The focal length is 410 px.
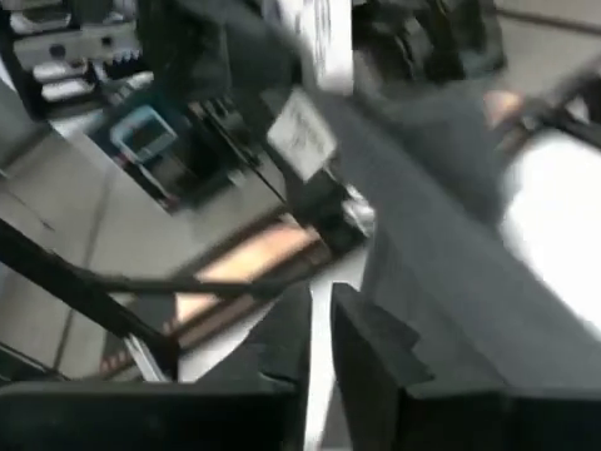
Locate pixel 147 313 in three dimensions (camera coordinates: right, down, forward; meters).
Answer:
(-0.272, 0.156, 0.705)

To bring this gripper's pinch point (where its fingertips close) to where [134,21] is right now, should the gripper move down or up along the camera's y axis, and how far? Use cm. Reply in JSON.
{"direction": "up", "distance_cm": 10.6}

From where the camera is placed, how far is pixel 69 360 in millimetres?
2558

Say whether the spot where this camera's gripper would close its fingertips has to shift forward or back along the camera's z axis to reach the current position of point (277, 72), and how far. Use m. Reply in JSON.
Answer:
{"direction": "forward", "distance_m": 0.034}

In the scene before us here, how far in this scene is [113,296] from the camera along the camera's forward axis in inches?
24.15

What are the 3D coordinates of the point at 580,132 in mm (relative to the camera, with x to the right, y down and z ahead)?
(393, -131, 582)

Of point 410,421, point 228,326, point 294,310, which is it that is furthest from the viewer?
point 228,326

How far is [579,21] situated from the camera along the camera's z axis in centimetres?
205.5

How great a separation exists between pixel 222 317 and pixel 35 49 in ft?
1.934

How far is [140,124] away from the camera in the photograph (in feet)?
8.043

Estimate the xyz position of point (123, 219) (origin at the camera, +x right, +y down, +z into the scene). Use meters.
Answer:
(-1.515, -0.048, 3.394)

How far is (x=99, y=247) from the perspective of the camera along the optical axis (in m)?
3.310

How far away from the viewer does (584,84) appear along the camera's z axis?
1.963 feet

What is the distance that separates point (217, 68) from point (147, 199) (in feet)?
11.348

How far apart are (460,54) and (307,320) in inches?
88.35

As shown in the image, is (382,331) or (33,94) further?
(33,94)

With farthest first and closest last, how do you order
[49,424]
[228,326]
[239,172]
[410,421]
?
[239,172]
[228,326]
[410,421]
[49,424]

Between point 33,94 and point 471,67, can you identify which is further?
point 471,67

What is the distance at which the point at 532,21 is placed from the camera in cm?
224.6

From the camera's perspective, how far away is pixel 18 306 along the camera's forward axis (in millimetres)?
3533

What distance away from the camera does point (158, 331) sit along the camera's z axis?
2.216 ft

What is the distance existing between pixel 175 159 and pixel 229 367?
2.750 metres

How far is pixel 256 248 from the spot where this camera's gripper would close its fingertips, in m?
0.690

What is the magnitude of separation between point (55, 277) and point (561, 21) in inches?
100.96

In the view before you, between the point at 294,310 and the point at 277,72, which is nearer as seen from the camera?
the point at 294,310

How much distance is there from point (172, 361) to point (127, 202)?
321.6 cm

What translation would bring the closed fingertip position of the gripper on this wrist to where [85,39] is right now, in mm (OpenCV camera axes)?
(-98, -99, 60)
